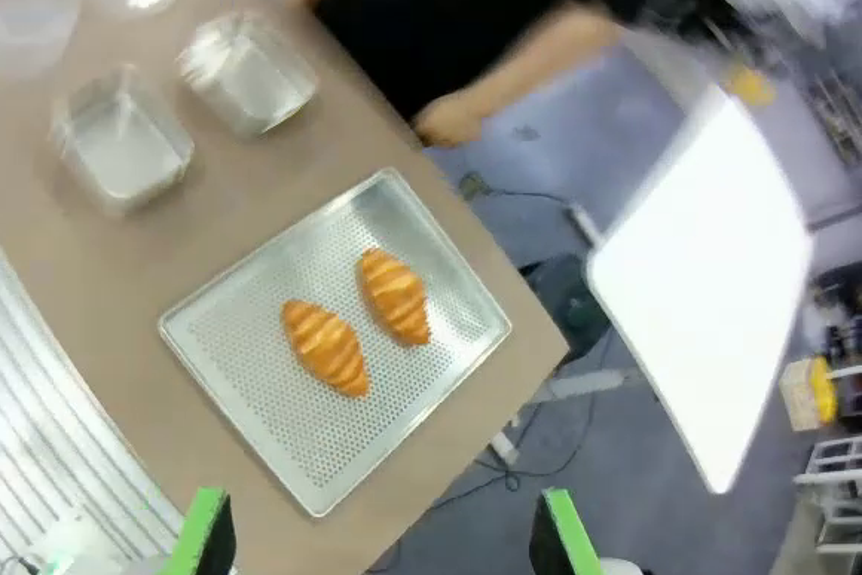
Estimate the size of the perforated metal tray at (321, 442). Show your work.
Physical size ≈ 30.8 cm
Opposite edges: (269, 242), (416, 425)
Apparent size = √((416 − 269)² + (425 − 242)²) = 235 px
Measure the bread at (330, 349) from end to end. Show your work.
Physical size ≈ 12.8 cm
Opposite edges: (283, 314), (366, 376)
Apparent size = √((366 − 283)² + (376 − 314)²) = 104 px
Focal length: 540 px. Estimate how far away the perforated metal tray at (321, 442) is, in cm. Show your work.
Depth = focal length × physical size ÷ apparent size = 540 × 30.8 ÷ 235 = 70.8 cm
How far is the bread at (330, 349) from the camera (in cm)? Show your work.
Depth = focal length × physical size ÷ apparent size = 540 × 12.8 ÷ 104 = 66.5 cm
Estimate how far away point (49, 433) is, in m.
0.638
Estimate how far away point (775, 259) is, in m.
1.274
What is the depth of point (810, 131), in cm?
252.9
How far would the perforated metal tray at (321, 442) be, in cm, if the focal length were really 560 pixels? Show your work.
Depth = focal length × physical size ÷ apparent size = 560 × 30.8 ÷ 235 = 73.4 cm
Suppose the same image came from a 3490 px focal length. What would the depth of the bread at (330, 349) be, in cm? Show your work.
Depth = focal length × physical size ÷ apparent size = 3490 × 12.8 ÷ 104 = 429.5 cm
